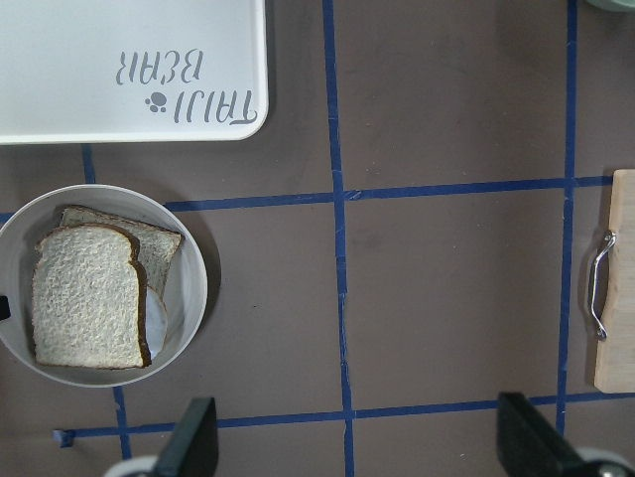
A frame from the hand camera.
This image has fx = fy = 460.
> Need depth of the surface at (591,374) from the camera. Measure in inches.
Its depth is about 19.8 in.
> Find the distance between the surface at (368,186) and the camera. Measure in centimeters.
Looks like 46.4 cm.
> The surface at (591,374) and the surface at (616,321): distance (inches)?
I get 2.6 in.
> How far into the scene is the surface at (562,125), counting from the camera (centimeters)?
It's roughly 46.0 cm from the lens.
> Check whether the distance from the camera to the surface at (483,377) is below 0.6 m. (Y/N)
Y
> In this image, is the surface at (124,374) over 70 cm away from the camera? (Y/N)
N
